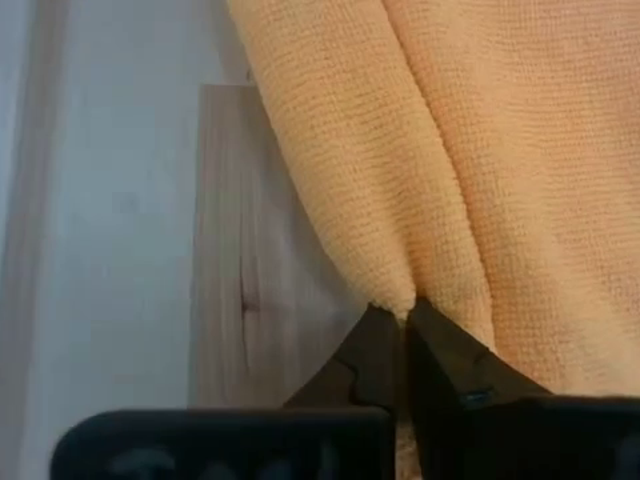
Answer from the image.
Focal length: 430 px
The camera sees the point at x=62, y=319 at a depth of 0.096 m.
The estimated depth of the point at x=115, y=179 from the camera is 0.101 m.
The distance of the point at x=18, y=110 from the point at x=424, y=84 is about 0.095 m.
